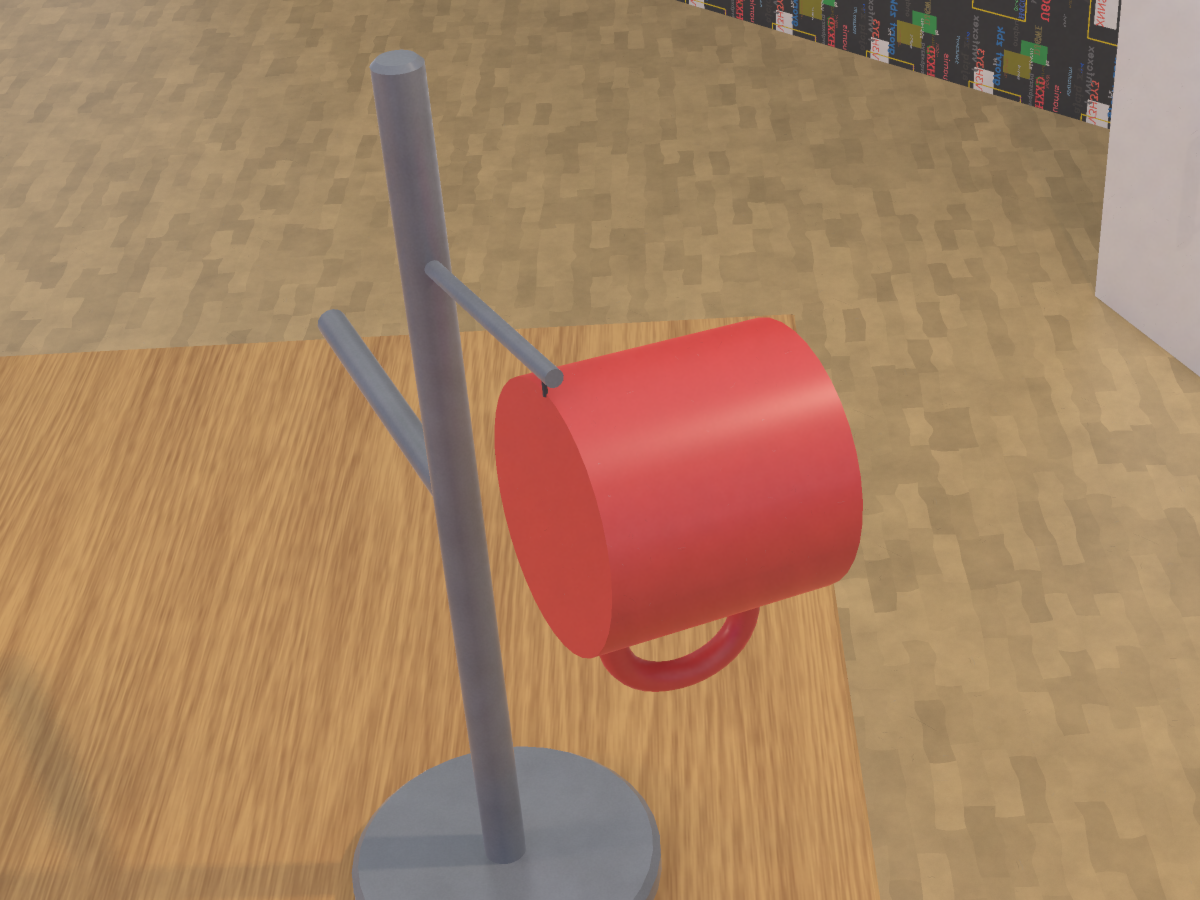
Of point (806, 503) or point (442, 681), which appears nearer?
point (806, 503)

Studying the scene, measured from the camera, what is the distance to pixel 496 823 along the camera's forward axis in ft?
2.402

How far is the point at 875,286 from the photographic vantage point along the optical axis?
2.636 metres

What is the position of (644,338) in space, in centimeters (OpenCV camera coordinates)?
(2.7, -6.7, 110.8)

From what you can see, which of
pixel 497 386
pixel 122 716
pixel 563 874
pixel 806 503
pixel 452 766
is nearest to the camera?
pixel 806 503

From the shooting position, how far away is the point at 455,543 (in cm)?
65.5

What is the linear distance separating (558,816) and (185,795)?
0.170 meters

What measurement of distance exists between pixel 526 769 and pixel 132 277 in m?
2.176

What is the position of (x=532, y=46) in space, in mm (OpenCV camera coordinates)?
(-127, -758, 3481)

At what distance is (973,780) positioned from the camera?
1813 mm

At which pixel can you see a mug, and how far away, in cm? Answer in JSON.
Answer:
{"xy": [678, 493], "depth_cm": 51.9}

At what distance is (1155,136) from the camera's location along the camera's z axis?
2.335 metres

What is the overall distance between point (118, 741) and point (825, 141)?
2.369m

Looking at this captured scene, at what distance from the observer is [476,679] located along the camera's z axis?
2.265 feet

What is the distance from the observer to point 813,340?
252.4cm

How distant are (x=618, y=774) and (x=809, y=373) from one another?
0.974 feet

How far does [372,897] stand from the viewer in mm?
735

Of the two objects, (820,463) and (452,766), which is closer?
(820,463)
